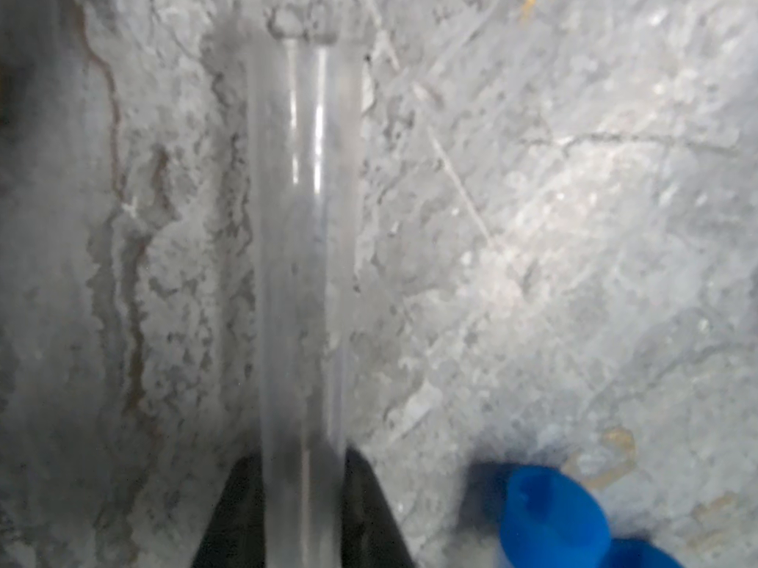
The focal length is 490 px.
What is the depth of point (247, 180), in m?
0.07
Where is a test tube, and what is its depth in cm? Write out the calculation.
Pixel: (302, 430)
Endpoints: (257, 358), (349, 358)
Apparent size = 349 - 257 = 92 px
Real size ≈ 1.5 cm
Depth = focal length * real size / apparent size = 490 * 1.5 / 92 = 8.0 cm
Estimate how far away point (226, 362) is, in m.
0.09
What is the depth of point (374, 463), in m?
0.09
